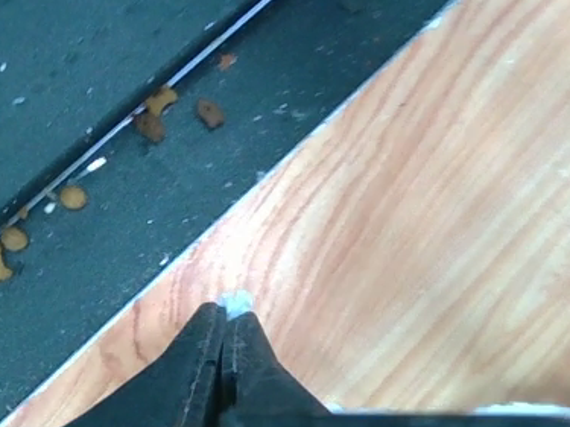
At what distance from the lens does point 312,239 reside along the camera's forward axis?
17.9cm

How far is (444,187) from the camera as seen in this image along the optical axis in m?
0.191

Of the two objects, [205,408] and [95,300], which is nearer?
[205,408]

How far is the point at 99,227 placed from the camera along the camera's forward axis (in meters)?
0.184

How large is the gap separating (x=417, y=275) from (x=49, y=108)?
10.9cm

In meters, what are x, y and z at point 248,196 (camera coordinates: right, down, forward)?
(-0.010, -0.004, 0.176)

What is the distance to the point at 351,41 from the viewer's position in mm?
210

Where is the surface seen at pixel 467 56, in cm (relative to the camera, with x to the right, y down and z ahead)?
(5.4, -4.6, 19.7)

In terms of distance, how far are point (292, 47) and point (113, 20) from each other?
5.8 centimetres

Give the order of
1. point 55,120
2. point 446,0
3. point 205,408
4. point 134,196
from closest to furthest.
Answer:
point 205,408, point 55,120, point 134,196, point 446,0

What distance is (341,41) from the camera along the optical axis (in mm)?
209

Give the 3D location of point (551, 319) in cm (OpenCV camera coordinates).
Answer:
(7.8, 3.2, 19.5)

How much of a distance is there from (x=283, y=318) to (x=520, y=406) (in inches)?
2.96

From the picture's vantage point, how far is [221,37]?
0.656 ft

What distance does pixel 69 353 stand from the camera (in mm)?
177

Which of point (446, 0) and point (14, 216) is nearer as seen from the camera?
point (14, 216)

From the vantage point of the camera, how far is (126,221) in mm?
186

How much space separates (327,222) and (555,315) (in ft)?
0.247

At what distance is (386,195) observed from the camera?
0.609ft

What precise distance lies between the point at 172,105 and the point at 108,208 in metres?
0.036

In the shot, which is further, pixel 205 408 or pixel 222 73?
pixel 222 73

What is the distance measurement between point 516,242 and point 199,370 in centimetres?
12.2

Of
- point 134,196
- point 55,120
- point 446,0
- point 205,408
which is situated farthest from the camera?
point 446,0
